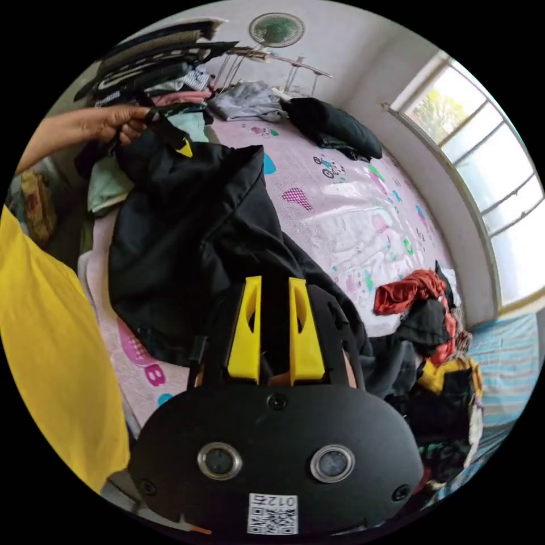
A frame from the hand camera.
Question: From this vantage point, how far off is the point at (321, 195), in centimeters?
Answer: The depth is 48.4 centimeters.

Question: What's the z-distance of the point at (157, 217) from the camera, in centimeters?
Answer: 26.3 centimeters.

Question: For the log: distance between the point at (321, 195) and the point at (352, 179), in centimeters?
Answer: Around 28.1 centimeters.

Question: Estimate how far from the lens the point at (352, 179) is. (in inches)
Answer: I'd estimate 23.4 inches.

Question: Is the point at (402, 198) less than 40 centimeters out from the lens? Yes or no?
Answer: No.

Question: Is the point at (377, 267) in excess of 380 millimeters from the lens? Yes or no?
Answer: Yes.

